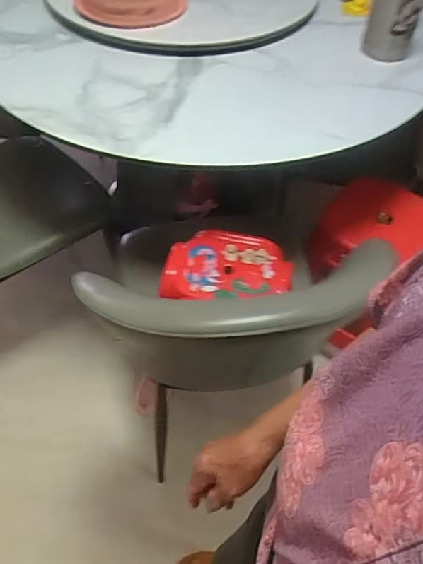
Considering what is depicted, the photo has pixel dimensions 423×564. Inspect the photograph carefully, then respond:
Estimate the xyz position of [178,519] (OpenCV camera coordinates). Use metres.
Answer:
(-0.082, 0.601, 1.195)

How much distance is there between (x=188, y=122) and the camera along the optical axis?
3.161ft

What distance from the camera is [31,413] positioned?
130.7 cm

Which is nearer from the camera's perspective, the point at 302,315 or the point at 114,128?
the point at 302,315

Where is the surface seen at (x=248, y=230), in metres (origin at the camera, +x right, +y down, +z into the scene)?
(0.110, -0.150, 1.351)

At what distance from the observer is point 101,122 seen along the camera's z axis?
3.026 feet

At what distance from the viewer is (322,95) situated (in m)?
1.062

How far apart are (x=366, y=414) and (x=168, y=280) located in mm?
719

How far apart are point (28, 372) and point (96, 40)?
89.4cm

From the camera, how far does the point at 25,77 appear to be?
40.29 inches

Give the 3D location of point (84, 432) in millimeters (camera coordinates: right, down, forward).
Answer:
(-341, 405, 1285)

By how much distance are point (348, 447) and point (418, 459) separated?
0.184 feet

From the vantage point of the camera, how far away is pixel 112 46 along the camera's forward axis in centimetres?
108.5

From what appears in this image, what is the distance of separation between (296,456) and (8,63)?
3.492 ft

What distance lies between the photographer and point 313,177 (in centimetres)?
132.7

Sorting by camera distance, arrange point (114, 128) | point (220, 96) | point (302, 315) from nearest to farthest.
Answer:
point (302, 315) < point (114, 128) < point (220, 96)

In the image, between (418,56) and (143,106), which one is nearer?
(143,106)

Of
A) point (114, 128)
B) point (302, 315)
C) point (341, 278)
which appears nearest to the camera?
point (302, 315)

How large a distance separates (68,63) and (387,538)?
1114 millimetres

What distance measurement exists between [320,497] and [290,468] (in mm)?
39

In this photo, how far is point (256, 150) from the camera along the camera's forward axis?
1.060 m

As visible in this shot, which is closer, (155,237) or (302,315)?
(302,315)

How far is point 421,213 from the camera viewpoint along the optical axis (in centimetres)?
116.4
